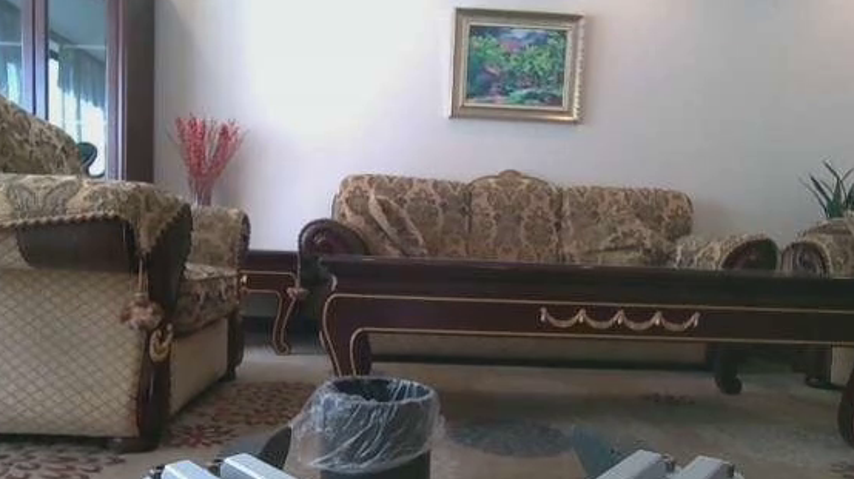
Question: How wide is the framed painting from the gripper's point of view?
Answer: approximately 30.8 in

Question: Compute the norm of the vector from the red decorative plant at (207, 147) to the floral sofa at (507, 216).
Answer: approximately 71.1 in

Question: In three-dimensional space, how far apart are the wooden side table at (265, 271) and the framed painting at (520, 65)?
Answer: approximately 80.2 in

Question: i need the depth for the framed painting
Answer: approximately 145.5 in

